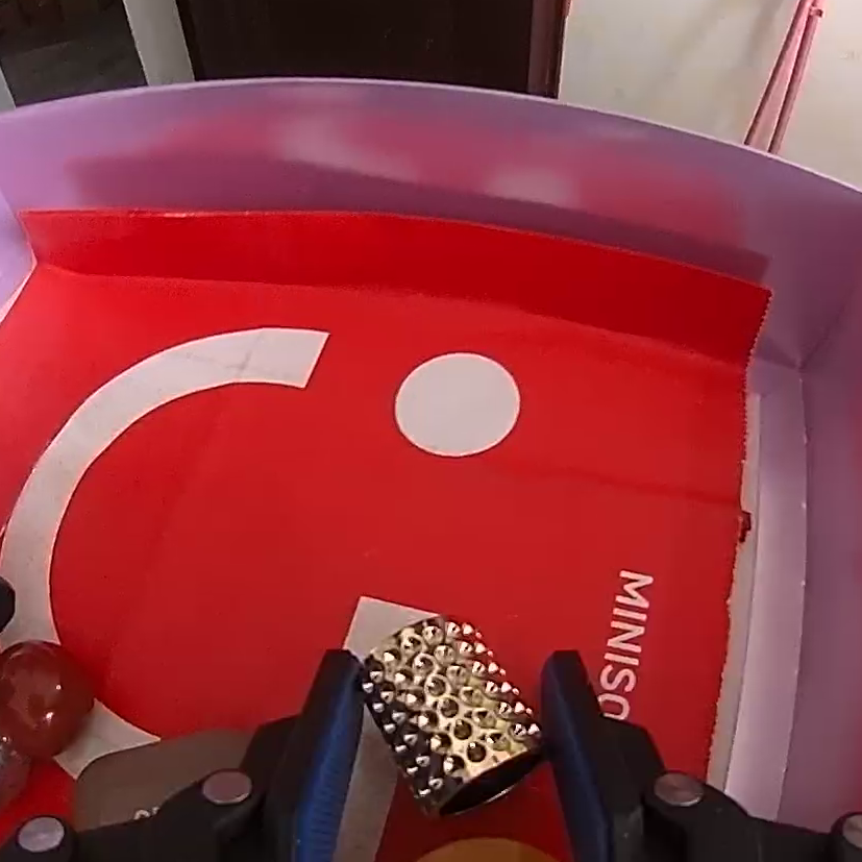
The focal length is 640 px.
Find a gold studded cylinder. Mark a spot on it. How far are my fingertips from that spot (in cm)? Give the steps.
Where the fingertips would meet: at (454, 683), depth ≈ 12.9 cm
Gold studded cylinder: at (461, 732), depth ≈ 9.5 cm
Ahead = object depth − fingertip depth = 9.5 − 12.9 = -3.4 cm
Right of the fingertips ≈ 0.1 cm
Down from the fingertips ≈ -0.1 cm
Distance = √(ahead² + right² + down²) = √((-3.4)² + 0.1² + (-0.1)²) = 3.4 cm
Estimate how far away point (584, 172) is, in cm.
13.8
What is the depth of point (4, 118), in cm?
15.4
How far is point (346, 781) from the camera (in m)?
0.099
